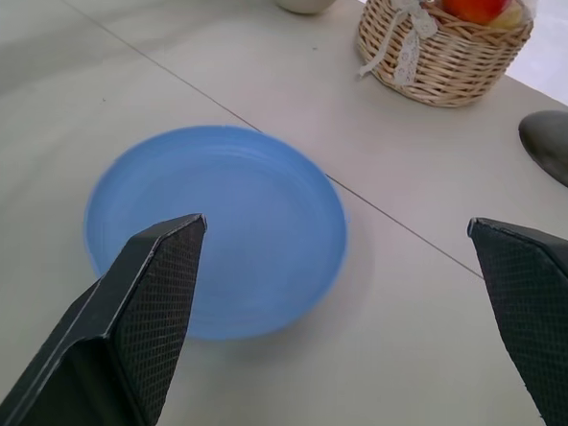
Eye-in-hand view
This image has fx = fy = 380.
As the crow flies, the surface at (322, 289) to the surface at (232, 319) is 6 cm.
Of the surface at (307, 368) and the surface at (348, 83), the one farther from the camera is the surface at (348, 83).
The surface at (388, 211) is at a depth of 35 cm.
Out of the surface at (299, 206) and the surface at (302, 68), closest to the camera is the surface at (299, 206).
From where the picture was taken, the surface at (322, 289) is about 26 cm away.
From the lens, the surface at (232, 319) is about 24 cm away.
